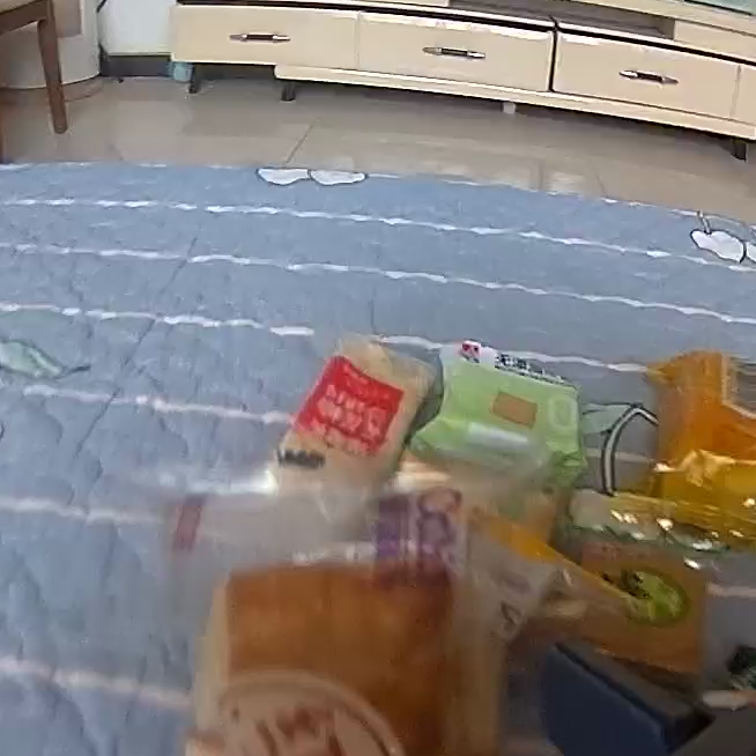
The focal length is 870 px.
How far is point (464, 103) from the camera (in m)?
2.45
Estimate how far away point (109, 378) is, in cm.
34.7
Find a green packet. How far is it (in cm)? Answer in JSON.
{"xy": [509, 415], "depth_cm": 28.9}
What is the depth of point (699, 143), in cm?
230.3
